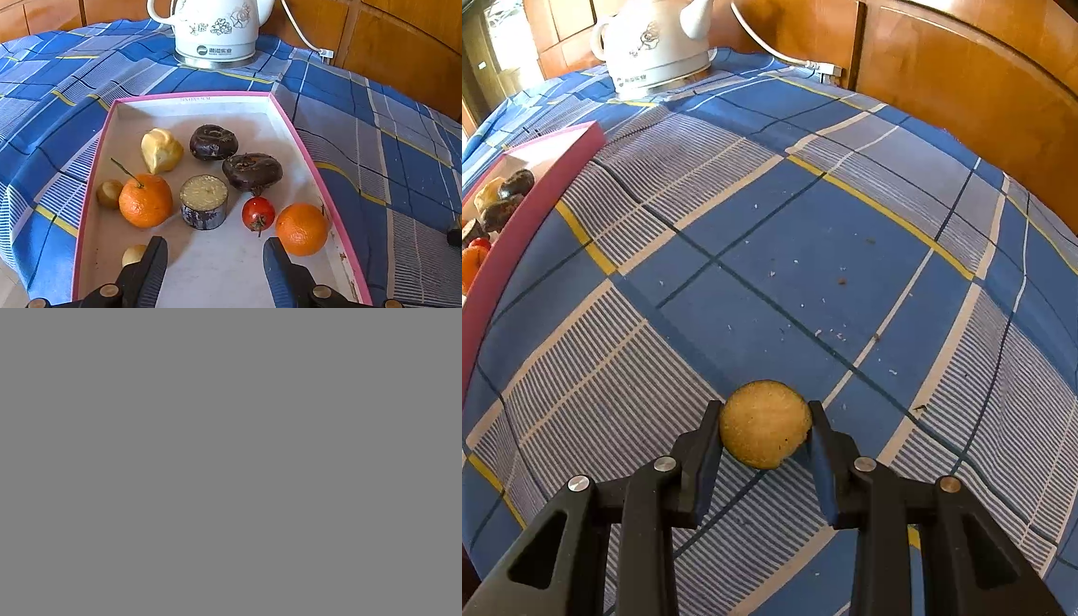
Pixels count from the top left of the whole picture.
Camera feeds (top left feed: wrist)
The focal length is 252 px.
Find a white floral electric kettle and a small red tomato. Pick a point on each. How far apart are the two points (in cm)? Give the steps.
White floral electric kettle: at (216, 18), depth ≈ 33.0 cm
Small red tomato: at (258, 212), depth ≈ 18.0 cm
Offset in the image plane ≈ 26.9 cm
Depth offset = 33.0 - 18.0 = 15.0 cm
Straight-line distance = sqrt(offset in the image plane^2 + depth offset^2) = sqrt(26.9^2 + 15.0^2) = 30.8 cm
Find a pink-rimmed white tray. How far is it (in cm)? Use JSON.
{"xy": [314, 173], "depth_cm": 20.3}
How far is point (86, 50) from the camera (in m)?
0.468
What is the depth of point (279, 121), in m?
0.264
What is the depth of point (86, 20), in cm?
61.8
